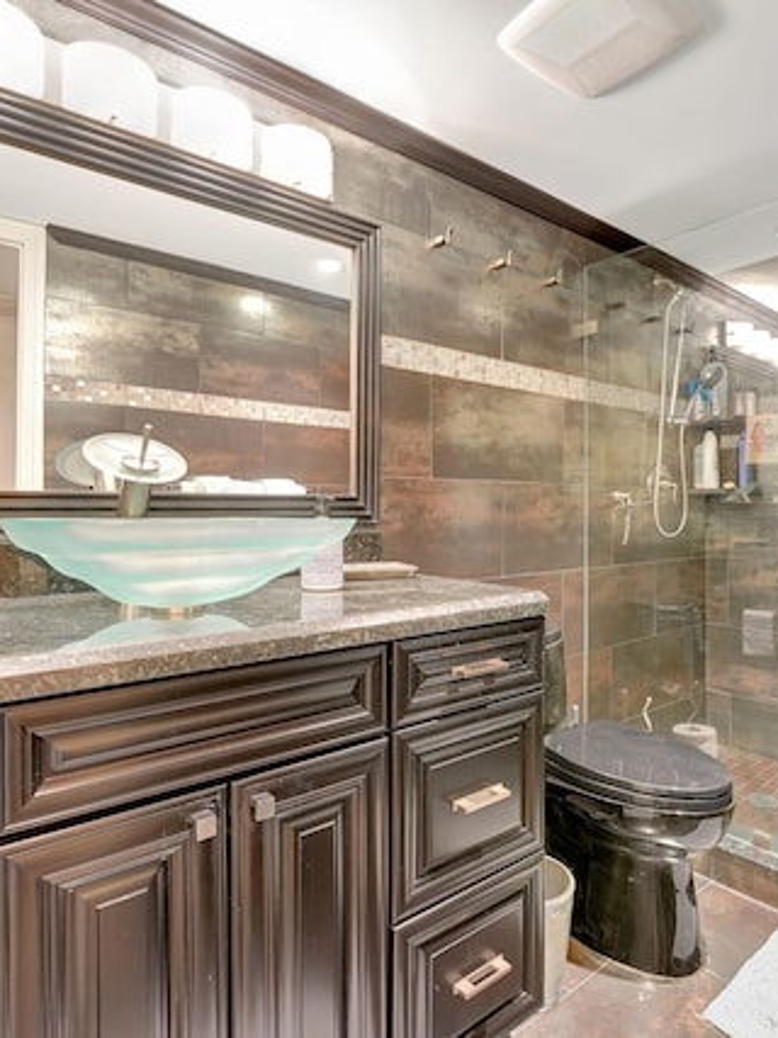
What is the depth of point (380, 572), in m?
1.54
